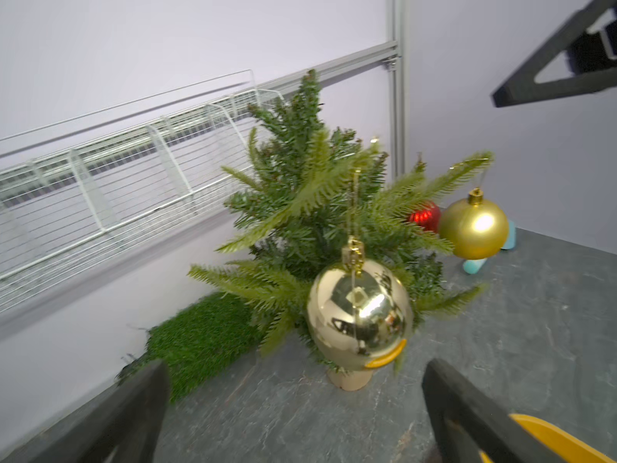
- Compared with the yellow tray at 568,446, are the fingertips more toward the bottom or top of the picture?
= top
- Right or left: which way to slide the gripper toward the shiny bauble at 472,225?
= right
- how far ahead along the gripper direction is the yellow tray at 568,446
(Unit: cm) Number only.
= 7.7
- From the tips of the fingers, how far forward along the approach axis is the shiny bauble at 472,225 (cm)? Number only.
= 15.3
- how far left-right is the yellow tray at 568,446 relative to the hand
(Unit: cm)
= right by 28.0
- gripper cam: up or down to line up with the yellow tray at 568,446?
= down
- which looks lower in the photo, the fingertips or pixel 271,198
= the fingertips
